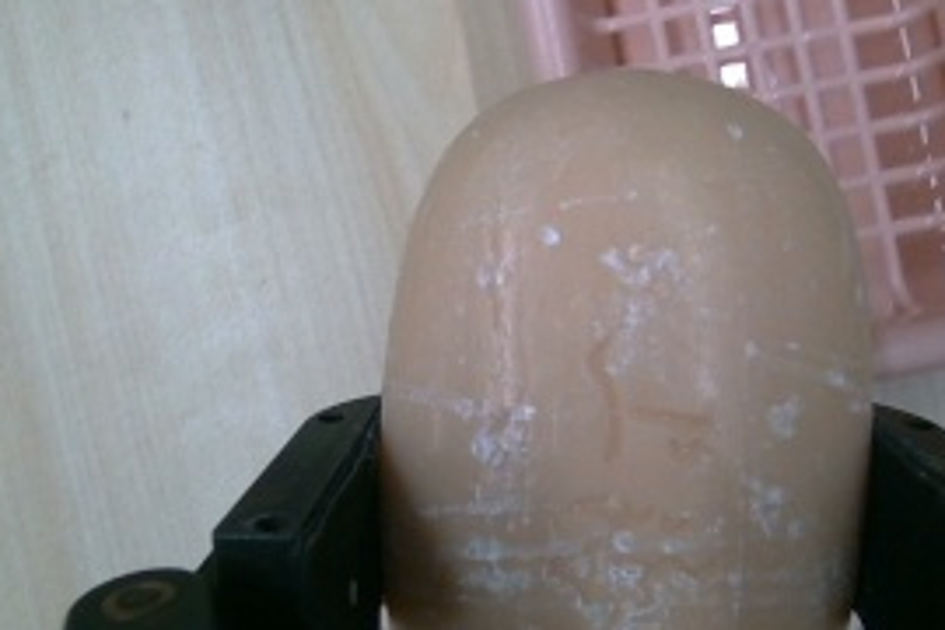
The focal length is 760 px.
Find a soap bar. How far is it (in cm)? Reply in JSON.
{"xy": [624, 446], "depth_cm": 7.1}
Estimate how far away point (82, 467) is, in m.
0.161
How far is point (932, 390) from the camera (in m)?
0.159
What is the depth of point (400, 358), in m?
0.078
